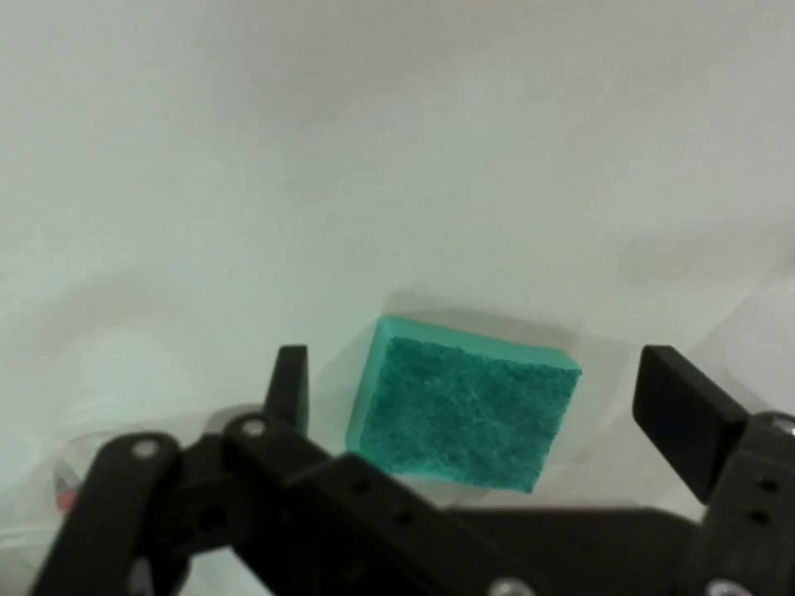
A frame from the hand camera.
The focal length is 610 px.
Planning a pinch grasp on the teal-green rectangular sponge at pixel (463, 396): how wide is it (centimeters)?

8.0

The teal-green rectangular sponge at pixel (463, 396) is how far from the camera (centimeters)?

23.3

